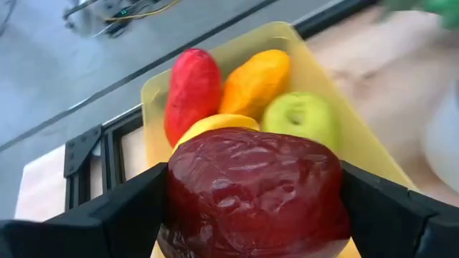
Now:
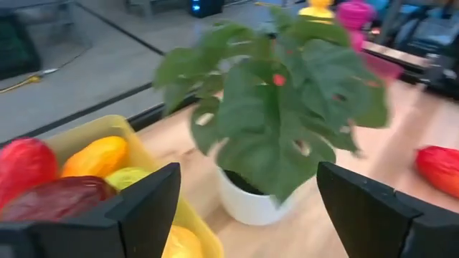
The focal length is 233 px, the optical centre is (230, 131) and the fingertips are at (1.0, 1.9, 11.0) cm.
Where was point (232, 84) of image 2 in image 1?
out of view
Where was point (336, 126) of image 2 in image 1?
out of view
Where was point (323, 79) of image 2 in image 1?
out of view
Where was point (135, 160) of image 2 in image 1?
[299, 80]
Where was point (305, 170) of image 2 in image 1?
out of view
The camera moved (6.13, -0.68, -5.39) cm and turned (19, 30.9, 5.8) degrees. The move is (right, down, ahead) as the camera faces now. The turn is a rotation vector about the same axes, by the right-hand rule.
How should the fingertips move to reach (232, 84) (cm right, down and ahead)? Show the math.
Same point in image 1: out of view, so can't triangulate
Estimated depth ≈ 15.9 cm
Right of the camera = (x - centre x) · depth / focal length = (232 - 230) · 15.9 / 233 = 0.1 cm
Down from the camera = (y - centre y) · depth / focal length = (84 - 131) · 15.9 / 233 = -3.2 cm
Offset = (right, down, depth) - fingertips = (0.1, -3.2, 15.9) - (1.0, 1.9, 11.0) = (-0.9, -5.1, 4.9) cm
Between the fingers? no
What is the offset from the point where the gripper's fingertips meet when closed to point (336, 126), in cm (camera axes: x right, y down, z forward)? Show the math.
Same point in image 1: out of view, so can't triangulate
Estimated depth ≈ 14.1 cm
Right of the camera = (x - centre x) · depth / focal length = (336 - 230) · 14.1 / 233 = 6.4 cm
Down from the camera = (y - centre y) · depth / focal length = (126 - 131) · 14.1 / 233 = -0.3 cm
Offset = (right, down, depth) - fingertips = (6.4, -0.3, 14.1) - (1.0, 1.9, 11.0) = (5.4, -2.2, 3.1) cm
Between the fingers? no
